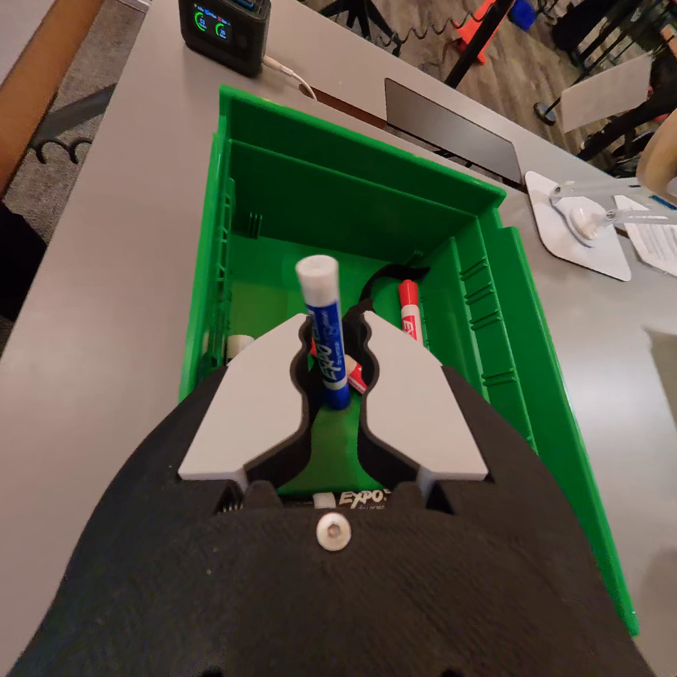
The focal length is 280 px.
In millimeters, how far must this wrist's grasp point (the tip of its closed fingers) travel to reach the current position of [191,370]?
70

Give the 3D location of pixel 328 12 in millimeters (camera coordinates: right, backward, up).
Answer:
(-53, -1493, 1716)

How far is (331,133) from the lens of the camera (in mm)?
173

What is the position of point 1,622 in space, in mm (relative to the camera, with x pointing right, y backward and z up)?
(-156, -132, -132)

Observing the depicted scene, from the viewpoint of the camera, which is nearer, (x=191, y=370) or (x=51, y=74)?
(x=191, y=370)

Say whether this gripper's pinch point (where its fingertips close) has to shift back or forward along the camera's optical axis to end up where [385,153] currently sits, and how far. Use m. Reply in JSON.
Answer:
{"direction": "forward", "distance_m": 0.043}

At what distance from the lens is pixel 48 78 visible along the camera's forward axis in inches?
7.74

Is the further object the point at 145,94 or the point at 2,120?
the point at 145,94

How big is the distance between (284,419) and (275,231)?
0.666 ft

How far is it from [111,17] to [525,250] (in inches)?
71.06

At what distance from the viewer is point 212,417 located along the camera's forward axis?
3.00 inches

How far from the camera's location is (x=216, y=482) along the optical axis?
0.062 meters

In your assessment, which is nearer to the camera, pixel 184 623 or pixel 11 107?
pixel 184 623

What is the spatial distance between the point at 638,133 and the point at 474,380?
3.586 metres

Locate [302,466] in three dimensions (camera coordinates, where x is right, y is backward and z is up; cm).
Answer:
(-1.0, -7.6, -3.4)

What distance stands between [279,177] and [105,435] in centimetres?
19.5

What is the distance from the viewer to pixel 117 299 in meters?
0.190

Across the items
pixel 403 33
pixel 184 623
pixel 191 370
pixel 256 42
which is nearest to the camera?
pixel 184 623

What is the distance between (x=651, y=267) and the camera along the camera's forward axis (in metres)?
0.553

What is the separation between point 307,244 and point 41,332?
191mm

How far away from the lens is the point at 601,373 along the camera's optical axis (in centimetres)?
37.6

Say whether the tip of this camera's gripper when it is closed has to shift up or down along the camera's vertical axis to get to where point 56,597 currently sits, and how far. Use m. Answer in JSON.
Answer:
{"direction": "down", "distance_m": 0.051}

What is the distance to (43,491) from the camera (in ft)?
0.492

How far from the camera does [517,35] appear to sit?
114.16 inches

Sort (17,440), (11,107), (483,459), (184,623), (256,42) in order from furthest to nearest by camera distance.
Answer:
(256,42) → (11,107) → (17,440) → (483,459) → (184,623)

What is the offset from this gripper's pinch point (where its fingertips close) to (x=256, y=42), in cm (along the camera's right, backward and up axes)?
(-7.7, -12.8, 27.6)

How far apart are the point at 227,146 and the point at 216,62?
0.735ft
